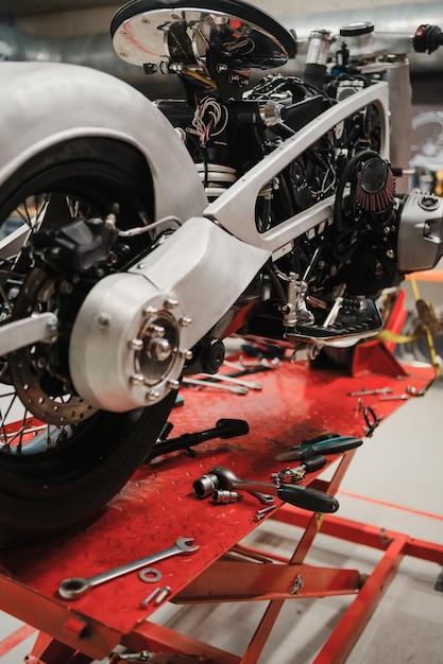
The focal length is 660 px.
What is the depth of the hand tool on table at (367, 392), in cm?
248.0
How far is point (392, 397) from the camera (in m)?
2.395
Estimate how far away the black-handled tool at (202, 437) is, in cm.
184.2
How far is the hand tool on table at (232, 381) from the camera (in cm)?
253.5
